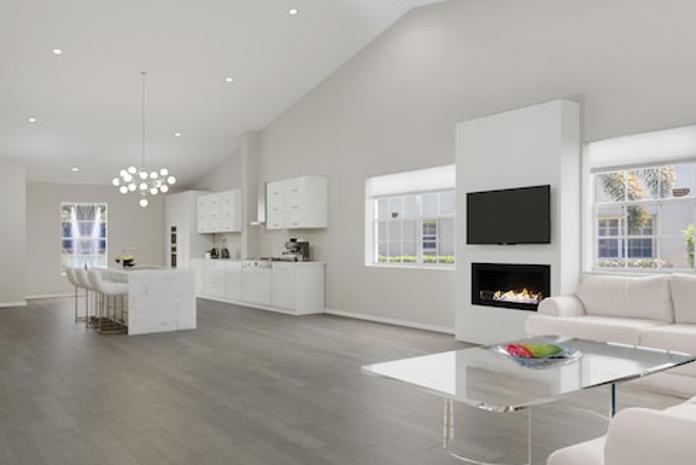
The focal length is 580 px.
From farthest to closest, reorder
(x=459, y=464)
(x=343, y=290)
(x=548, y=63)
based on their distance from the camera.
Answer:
1. (x=343, y=290)
2. (x=548, y=63)
3. (x=459, y=464)

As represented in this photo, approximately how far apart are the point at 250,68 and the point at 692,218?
19.6ft

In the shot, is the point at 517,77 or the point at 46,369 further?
the point at 517,77

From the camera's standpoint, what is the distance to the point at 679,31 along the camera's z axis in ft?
16.0

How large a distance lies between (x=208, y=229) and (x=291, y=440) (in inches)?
360

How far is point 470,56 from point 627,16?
5.91 ft

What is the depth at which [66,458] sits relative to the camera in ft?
9.75

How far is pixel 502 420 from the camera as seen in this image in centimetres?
360

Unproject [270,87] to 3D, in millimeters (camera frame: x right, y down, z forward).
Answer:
(-1221, -2285, 9031)

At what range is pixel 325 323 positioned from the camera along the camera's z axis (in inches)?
310

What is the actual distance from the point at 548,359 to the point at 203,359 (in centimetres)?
351

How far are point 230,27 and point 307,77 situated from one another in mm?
1837

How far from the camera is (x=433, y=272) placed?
717cm

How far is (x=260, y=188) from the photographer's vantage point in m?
10.5

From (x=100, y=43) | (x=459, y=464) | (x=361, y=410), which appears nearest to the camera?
(x=459, y=464)

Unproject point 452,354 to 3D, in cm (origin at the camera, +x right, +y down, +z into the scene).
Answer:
(61, 71, 336)

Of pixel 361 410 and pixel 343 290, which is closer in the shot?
pixel 361 410

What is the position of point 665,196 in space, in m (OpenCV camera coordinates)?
(2.98, -0.33, 5.43)

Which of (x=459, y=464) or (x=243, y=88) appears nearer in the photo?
(x=459, y=464)

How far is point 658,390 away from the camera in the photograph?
166 inches

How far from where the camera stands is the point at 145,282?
7.08 m

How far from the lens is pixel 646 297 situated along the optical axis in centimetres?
484

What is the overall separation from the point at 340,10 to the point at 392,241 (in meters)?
3.13
